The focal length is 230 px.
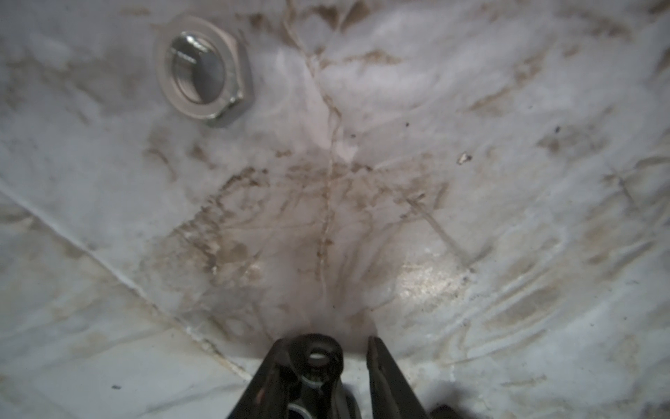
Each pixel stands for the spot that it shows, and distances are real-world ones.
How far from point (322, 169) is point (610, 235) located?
0.100 meters

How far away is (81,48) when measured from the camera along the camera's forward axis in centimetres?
6.6

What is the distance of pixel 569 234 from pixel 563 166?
0.076 ft

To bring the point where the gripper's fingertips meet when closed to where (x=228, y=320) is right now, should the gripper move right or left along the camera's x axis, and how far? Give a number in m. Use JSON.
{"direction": "left", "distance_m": 0.040}

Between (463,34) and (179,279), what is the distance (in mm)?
118

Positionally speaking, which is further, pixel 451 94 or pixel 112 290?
pixel 112 290

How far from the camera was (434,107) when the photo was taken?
0.069 metres

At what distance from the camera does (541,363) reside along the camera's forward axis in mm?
97

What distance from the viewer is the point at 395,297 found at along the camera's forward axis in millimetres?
89

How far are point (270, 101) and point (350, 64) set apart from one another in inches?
0.99

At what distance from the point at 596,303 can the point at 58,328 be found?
21.2cm

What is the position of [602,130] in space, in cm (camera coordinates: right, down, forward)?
(8.1, -2.5, 7.0)

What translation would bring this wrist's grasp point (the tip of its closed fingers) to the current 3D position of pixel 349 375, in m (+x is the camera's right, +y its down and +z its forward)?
(0.009, 0.011, 0.007)

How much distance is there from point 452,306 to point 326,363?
5.3cm

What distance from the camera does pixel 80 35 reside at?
0.066 metres

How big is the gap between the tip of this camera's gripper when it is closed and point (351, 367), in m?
0.013

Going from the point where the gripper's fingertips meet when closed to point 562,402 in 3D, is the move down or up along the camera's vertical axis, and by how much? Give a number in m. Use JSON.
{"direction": "down", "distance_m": 0.023}

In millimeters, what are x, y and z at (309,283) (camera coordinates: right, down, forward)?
(-8, 22, 88)

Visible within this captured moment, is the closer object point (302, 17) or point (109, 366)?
point (302, 17)

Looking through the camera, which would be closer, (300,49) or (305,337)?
(300,49)

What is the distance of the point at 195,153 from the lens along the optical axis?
75 mm

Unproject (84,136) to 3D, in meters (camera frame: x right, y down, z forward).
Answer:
(-0.077, -0.025, 0.074)

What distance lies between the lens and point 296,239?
0.272ft

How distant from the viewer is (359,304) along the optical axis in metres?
0.090

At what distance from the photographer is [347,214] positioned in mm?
80
